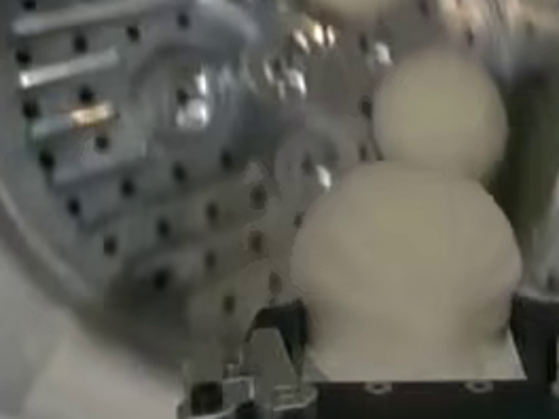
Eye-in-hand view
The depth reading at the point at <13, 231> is 31.4cm.
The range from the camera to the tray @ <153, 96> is 34.6cm.
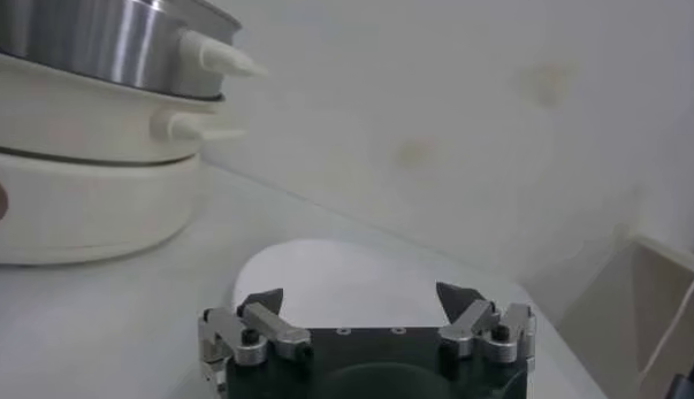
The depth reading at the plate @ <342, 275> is 43.0cm.
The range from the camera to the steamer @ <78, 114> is 25.0cm.
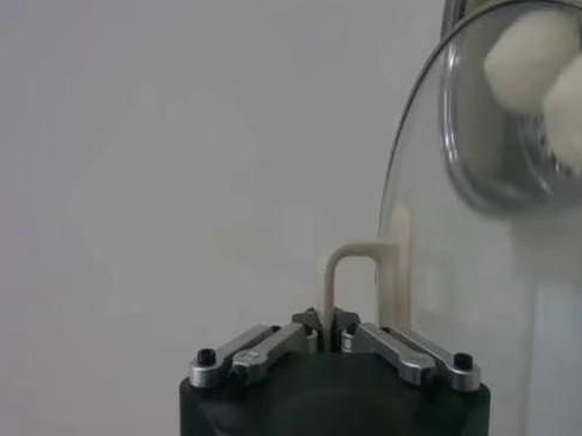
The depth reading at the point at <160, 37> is 54.0cm.
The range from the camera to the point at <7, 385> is 57.6cm.
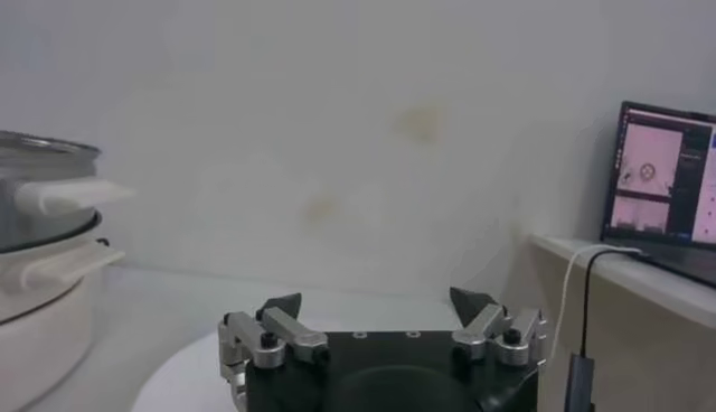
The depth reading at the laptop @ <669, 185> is 65.6cm.
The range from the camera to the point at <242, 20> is 60.1cm.
